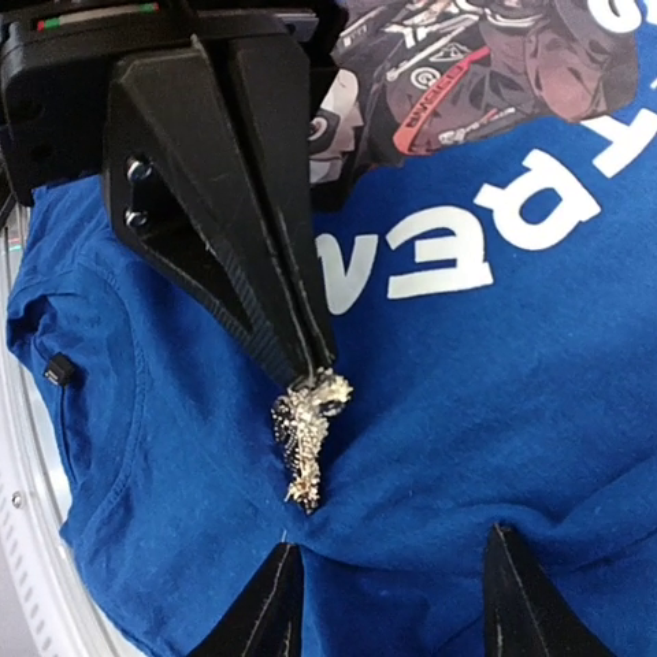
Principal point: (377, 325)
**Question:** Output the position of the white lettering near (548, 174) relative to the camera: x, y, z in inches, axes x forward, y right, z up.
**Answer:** (5.1, 2.0, 1.7)

